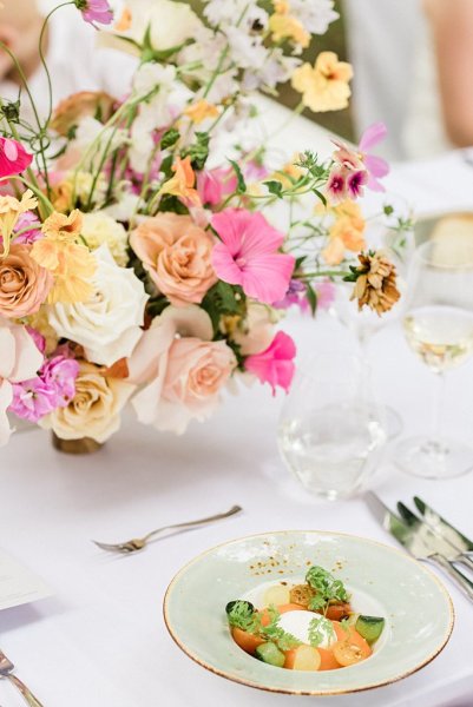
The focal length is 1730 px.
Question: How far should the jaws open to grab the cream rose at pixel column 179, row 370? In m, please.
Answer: ~0.09 meters

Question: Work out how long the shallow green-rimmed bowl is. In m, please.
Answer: ~0.24 meters

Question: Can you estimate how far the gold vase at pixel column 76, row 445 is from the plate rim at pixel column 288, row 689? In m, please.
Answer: ~0.49 meters

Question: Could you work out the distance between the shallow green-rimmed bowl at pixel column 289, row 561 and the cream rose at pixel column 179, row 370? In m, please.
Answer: ~0.23 meters

